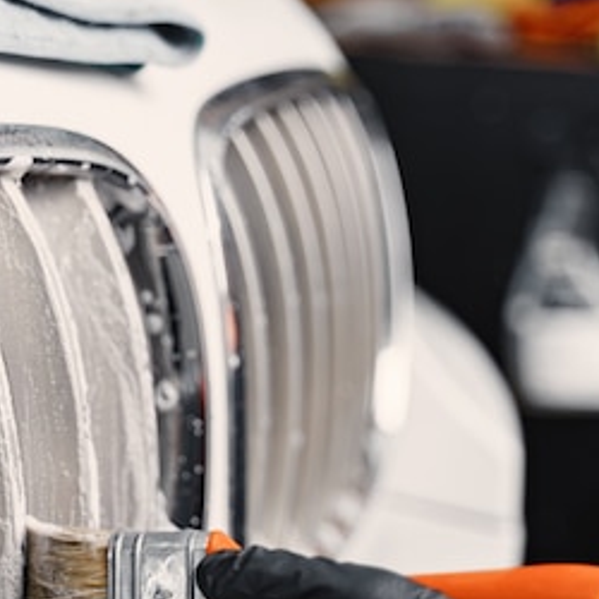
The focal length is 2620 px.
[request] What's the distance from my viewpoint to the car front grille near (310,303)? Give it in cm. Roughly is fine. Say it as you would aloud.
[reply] one hundred twenty-one centimetres
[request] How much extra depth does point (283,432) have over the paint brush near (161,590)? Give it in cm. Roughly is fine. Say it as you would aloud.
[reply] twenty-six centimetres
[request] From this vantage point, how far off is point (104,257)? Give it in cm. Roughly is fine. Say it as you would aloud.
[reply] one hundred centimetres
